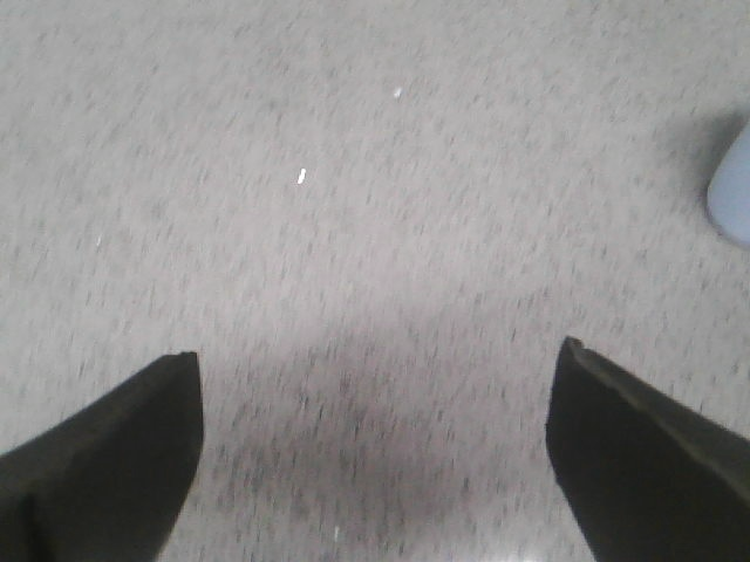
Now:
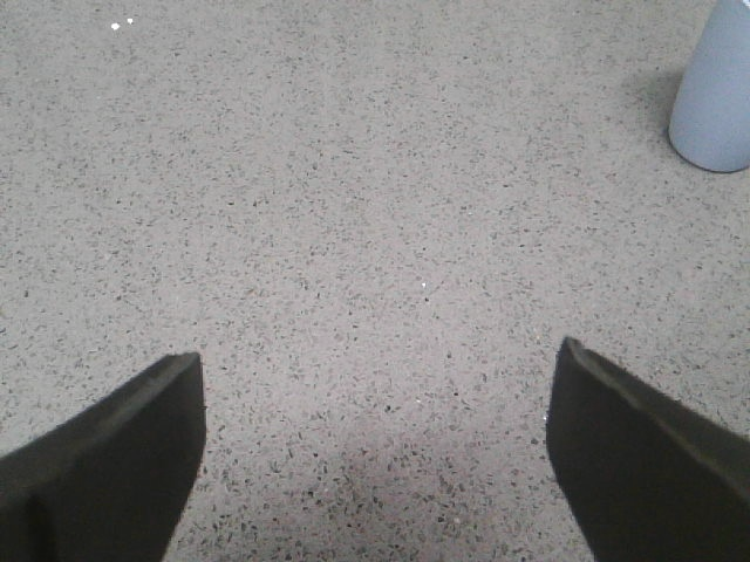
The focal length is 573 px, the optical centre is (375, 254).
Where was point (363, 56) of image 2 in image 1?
[360, 99]
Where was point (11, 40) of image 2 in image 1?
out of view
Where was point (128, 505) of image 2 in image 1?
on the gripper
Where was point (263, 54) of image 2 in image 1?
[243, 97]
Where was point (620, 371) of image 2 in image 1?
on the gripper
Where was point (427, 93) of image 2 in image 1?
[433, 148]
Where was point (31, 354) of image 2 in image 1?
hidden
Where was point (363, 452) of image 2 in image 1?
out of view
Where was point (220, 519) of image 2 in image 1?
out of view
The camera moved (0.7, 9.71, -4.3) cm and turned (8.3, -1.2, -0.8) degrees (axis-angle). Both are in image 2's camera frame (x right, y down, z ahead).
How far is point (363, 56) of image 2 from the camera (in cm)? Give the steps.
Match in image 1: (360, 99)
Lens distortion: small
Without the rotation = (360, 99) rotated by (-8.3, 1.2, 0.8) degrees = (374, 185)
Shift in y = 185 − 56 = 129 px
Pixels from centre = 185 − 254 = -69 px
Depth = (focal length × move down − pixels from centre × move ahead) ÷ shift = (573 × 9.71 − (-69) × (-4.3)) ÷ 129 = (5563.83 − 296.7) ÷ 129 = 5267.13 ÷ 129 = 40.8 cm
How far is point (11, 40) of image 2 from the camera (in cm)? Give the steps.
Match in image 1: out of view, so can't triangulate
Depth by eye ≈ 41.7 cm
